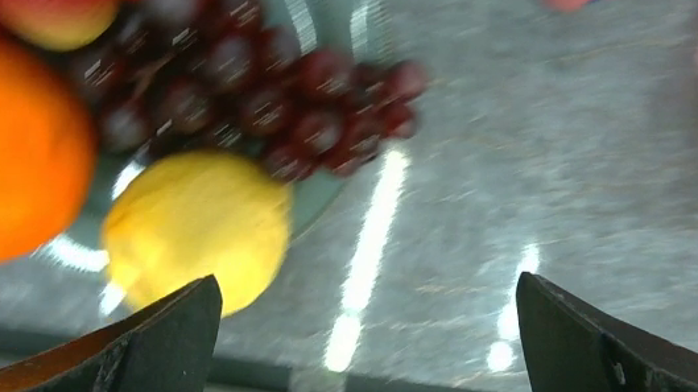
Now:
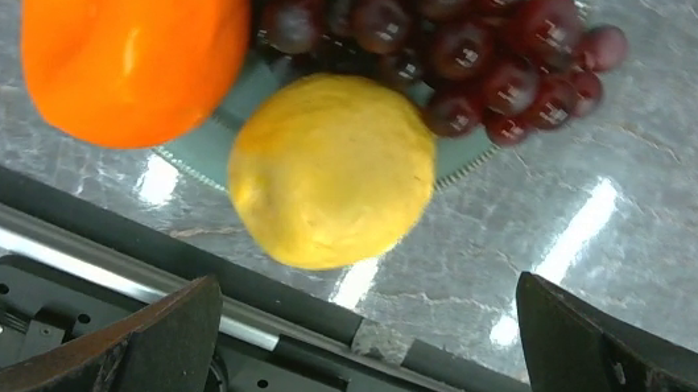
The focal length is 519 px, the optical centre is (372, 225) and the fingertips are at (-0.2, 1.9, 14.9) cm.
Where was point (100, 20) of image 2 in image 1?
out of view
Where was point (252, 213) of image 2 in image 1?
[126, 288]
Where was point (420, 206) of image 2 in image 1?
[280, 247]
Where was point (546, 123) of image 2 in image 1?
[357, 152]
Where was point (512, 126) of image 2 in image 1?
[349, 158]
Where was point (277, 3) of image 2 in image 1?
[105, 112]
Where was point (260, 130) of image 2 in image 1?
[115, 215]
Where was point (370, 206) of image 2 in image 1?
[217, 256]
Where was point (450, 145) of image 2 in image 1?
[305, 188]
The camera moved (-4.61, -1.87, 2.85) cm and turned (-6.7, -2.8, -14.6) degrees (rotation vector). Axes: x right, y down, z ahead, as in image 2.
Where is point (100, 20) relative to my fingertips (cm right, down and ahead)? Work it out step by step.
Same point in image 1: out of view, so can't triangulate
Estimated depth: about 14.5 cm
Right of the camera = (x - centre x) * depth / focal length = (100 - 372) * 14.5 / 519 = -7.6 cm
Down from the camera = (y - centre y) * depth / focal length = (20 - 225) * 14.5 / 519 = -5.7 cm
Offset = (right, down, depth) - fingertips = (-7.6, -5.7, 14.5) - (-0.2, 1.9, 14.9) = (-7.4, -7.6, -0.4) cm
Would the fingertips close on that exact spot? no
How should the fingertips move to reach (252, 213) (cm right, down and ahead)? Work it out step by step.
Same point in image 1: (126, 288)
Lens distortion: small
Corrected for the turn = (126, 288) rotated by (6.7, 2.8, 14.6) degrees = (156, 168)
Disparity in x = 156 - 252 = -96 px
Pixels from centre = 156 - 372 = -216 px
Depth = (focal length * move right - pixels from centre * move ahead) / disparity = (519 * (-4.61) - (-216) * 2.85) / (-96) = (-2392.59 - (-615.6)) / (-96) = -1776.99 / (-96) = 18.5 cm
Right of the camera = (x - centre x) * depth / focal length = (252 - 372) * 18.5 / 519 = -4.3 cm
Down from the camera = (y - centre y) * depth / focal length = (213 - 225) * 18.5 / 519 = -0.4 cm
Offset = (right, down, depth) - fingertips = (-4.3, -0.4, 18.5) - (-0.2, 1.9, 14.9) = (-4.1, -2.3, 3.6) cm
Would the fingertips close on that exact spot? no
